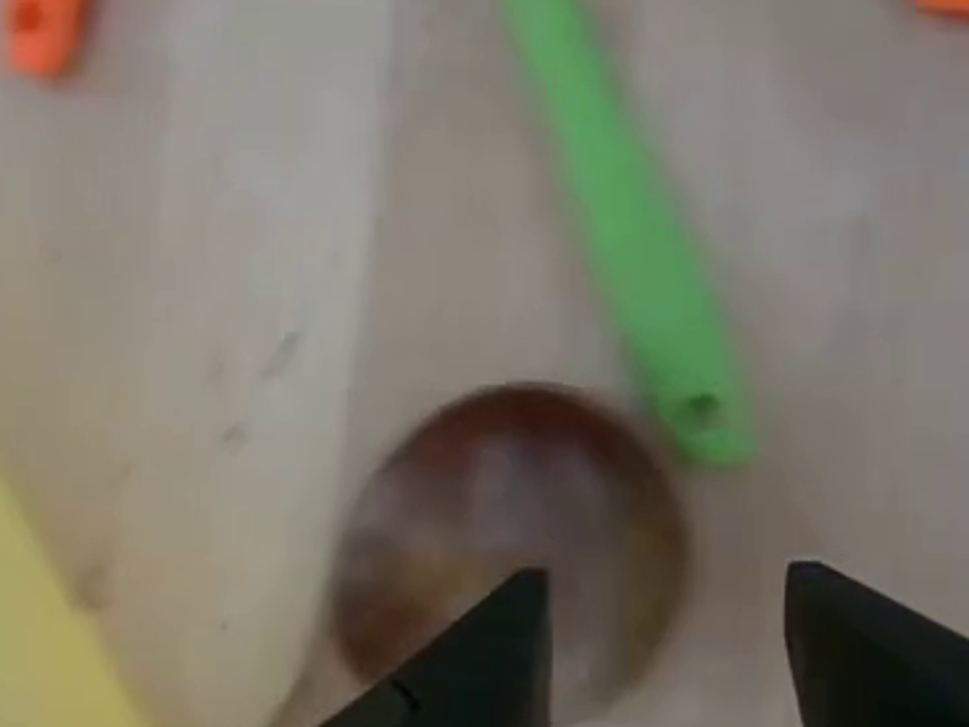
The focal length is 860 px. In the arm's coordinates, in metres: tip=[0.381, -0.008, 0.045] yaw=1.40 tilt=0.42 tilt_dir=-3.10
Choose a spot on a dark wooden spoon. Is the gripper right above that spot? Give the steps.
Dark wooden spoon: at (509, 533)
Spot straight below the gripper: (662, 571)
Offset right in the picture ≈ -0.027 m
Offset up in the picture ≈ 0.007 m
Picture right, in the arm's axes = (cos(yaw), sin(yaw)) = (cos(1.40), sin(1.40)) = (0.170, 0.985)
Picture up, in the arm's axes = (-sin(yaw), cos(yaw)) = (-0.985, 0.170)
Move = offset right × picture right + offset up × picture up = -0.027 × (0.170, 0.985) + 0.007 × (-0.985, 0.170) = (-0.011, -0.025) m
Target = tip + move = (0.381, -0.008) + (-0.011, -0.025) = (0.370, -0.033) m
Distance to move = √((-0.011)² + (-0.025)²) = 0.027 m
Lined up (within 0.02 m)? 0.027 ≥ 0.02, so no
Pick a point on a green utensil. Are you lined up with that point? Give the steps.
Green utensil: at (622, 214)
Spot straight below the gripper: (662, 571)
Offset right in the picture ≈ -0.007 m
Offset up in the picture ≈ 0.065 m
Picture right, in the arm's axes = (cos(yaw), sin(yaw)) = (cos(1.40), sin(1.40)) = (0.170, 0.985)
Picture up, in the arm's axes = (-sin(yaw), cos(yaw)) = (-0.985, 0.170)
Move = offset right × picture right + offset up × picture up = -0.007 × (0.170, 0.985) + 0.065 × (-0.985, 0.170) = (-0.065, 0.004) m
Target = tip + move = (0.381, -0.008) + (-0.065, 0.004) = (0.316, -0.004) m
Distance to move = √((-0.065)² + 0.004²) = 0.065 m
Lined up (within 0.02 m)? 0.065 ≥ 0.02, so no
